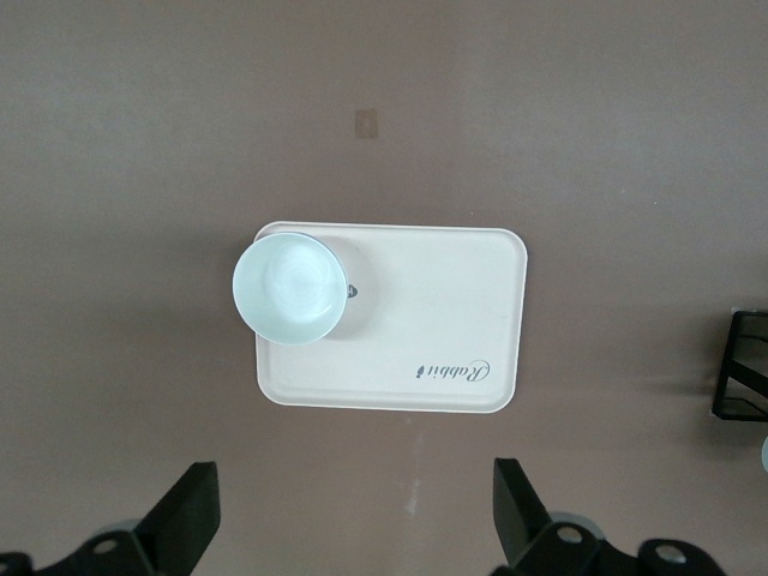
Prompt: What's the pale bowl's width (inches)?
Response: 4.6 inches

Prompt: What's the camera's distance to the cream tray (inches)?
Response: 21.1 inches

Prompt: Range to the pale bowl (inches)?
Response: 20.6 inches

